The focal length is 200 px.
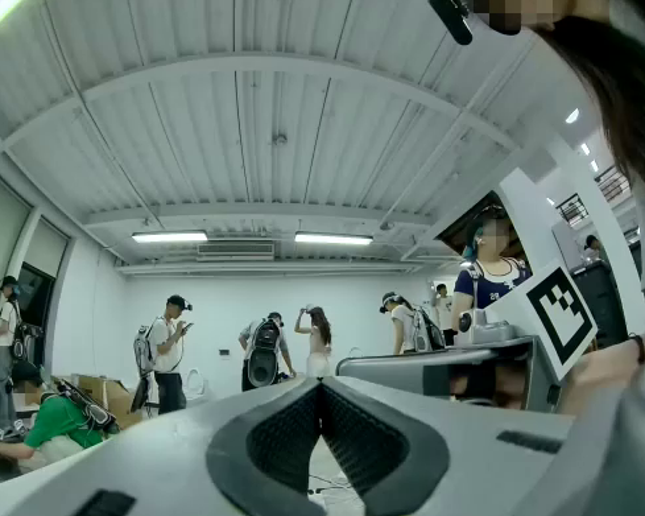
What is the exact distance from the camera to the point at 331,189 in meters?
2.547

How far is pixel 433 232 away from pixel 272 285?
121.20 inches

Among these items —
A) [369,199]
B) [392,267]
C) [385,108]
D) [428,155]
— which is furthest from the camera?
[392,267]

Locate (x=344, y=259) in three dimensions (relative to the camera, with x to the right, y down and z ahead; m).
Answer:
(0.481, 0.025, 4.259)

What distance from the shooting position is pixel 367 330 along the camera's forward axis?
3.818m

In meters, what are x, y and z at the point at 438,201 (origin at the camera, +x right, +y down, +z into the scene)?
(1.787, -0.903, 2.835)

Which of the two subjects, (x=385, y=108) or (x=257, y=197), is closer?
(x=385, y=108)

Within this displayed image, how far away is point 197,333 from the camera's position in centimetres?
305.7

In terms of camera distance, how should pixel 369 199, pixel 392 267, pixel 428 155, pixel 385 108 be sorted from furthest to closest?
pixel 392 267 > pixel 369 199 > pixel 428 155 > pixel 385 108

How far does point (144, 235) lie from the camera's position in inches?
88.92

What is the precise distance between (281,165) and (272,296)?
7.947 ft

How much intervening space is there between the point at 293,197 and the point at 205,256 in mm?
1911

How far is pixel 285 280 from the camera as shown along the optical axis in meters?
3.892

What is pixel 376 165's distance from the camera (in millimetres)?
2226

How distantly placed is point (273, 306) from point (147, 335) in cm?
230.2

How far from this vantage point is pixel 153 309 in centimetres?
301.0

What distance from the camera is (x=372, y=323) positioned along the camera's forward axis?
389.8 cm

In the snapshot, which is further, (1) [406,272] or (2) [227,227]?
(1) [406,272]

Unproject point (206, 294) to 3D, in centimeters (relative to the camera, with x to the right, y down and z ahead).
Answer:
(-220.5, 67.1, 340.1)

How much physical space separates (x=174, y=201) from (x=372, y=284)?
12.811 ft

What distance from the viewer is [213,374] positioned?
2.825 meters

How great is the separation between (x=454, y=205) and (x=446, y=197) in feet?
0.711

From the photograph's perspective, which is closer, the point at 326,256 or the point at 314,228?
the point at 314,228
